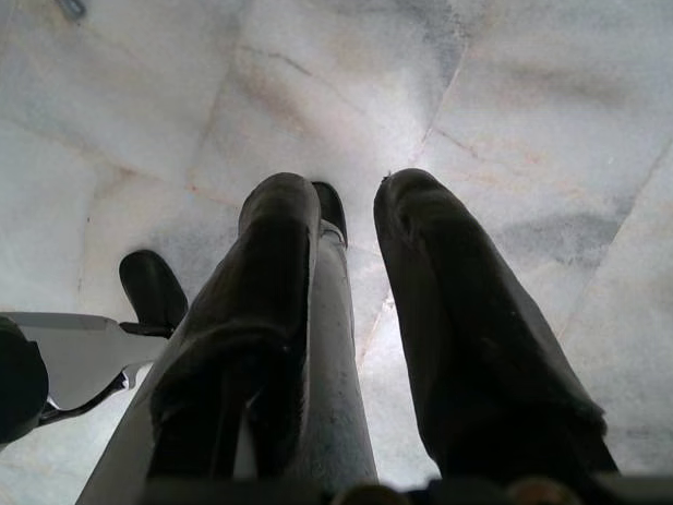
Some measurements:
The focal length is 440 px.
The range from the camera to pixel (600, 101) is 0.601 metres.
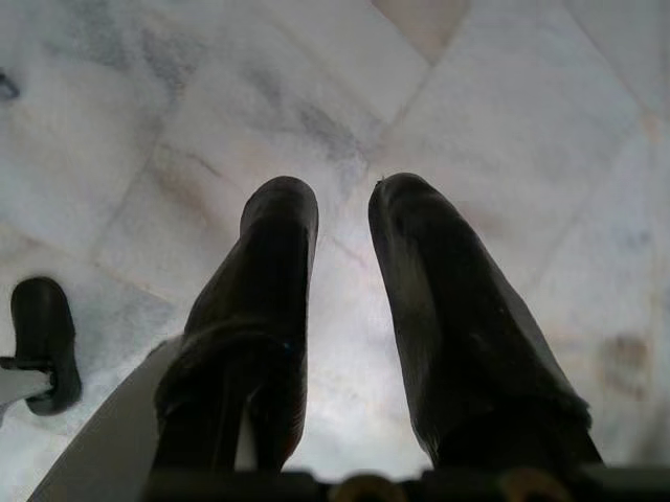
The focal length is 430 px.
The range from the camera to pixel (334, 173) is 0.638 metres.
